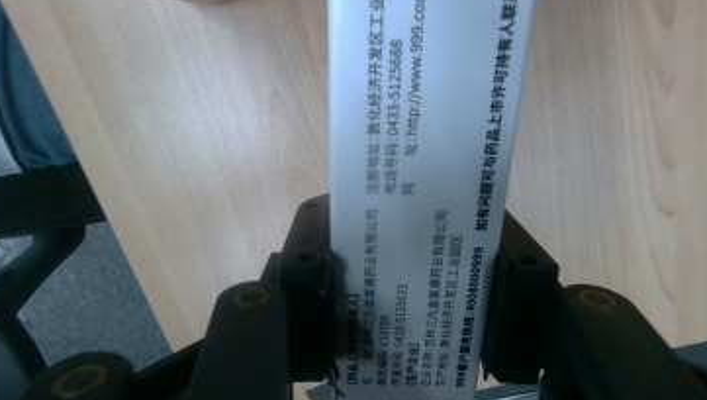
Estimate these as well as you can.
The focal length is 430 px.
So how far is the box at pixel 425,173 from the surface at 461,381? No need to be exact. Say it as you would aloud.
two inches

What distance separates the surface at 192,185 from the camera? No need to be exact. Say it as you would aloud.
ten inches

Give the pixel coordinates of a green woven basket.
not found

